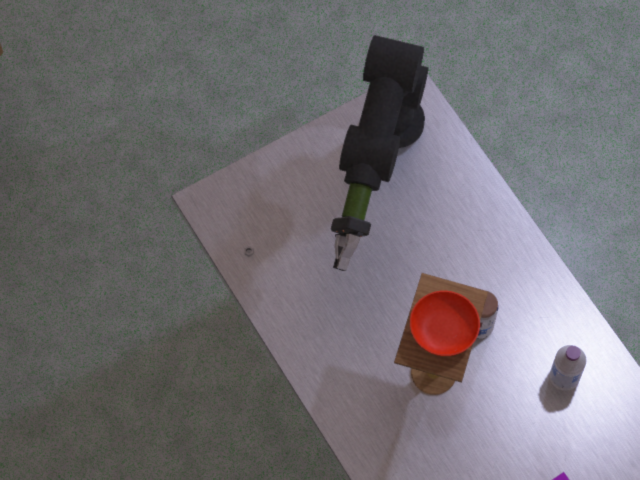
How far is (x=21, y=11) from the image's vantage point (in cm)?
492.4

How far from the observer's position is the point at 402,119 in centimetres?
390.9

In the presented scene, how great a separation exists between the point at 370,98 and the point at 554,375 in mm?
711

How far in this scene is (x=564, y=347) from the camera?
3.659 metres

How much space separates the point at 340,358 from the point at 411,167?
1.615 feet

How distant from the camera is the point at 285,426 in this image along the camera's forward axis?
14.463ft

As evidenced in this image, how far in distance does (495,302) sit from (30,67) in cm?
177.2

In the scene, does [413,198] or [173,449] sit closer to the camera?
[413,198]

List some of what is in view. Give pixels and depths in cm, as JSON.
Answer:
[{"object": "bottle", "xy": [567, 367], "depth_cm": 363.5}]

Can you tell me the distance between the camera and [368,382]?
374.2 cm

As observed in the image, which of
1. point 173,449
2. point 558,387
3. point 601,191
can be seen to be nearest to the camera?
point 558,387

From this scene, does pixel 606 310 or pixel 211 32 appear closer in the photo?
pixel 606 310

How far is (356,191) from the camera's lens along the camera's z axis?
11.733 feet

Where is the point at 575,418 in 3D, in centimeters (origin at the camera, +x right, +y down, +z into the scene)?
(54.5, 38.1, 370.7)

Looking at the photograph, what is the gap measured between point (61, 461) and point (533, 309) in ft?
4.313

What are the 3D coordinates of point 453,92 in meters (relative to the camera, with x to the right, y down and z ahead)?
(0.370, -0.408, 4.811)

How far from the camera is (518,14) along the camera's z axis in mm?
4916

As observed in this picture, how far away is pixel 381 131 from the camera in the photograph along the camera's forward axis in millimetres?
3573
